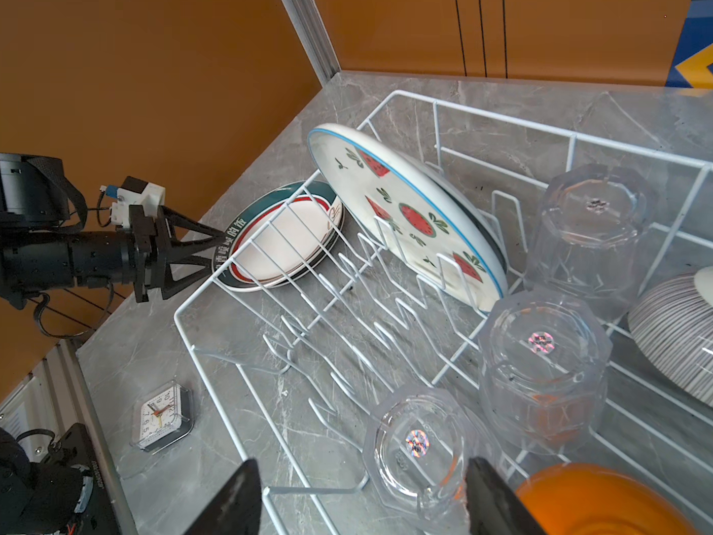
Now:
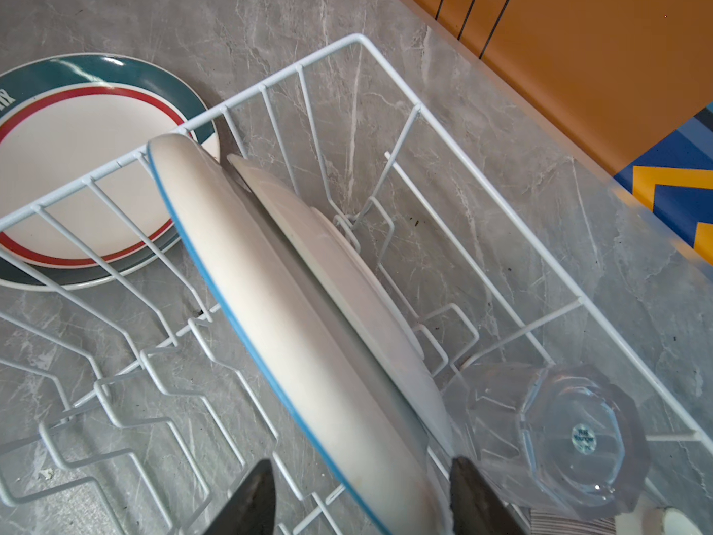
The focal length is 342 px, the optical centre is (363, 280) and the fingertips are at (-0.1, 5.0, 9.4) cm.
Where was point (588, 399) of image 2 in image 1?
[595, 185]
